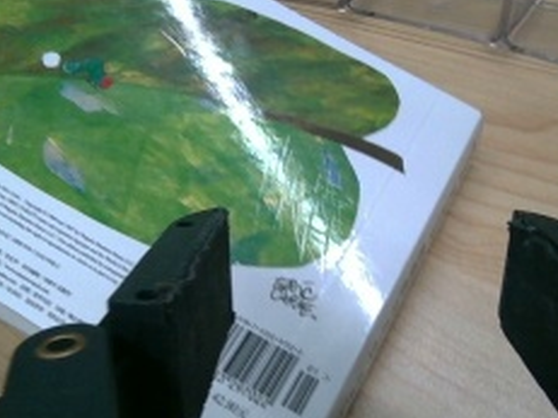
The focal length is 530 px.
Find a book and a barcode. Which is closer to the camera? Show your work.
Book: pixel (158, 100), depth ≈ 15.7 cm
Barcode: pixel (259, 363), depth ≈ 12.6 cm
Compare the depths: 12.6 < 15.7
Answer: barcode
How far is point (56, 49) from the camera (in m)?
0.158
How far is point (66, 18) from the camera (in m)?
0.162
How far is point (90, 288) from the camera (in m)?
0.125
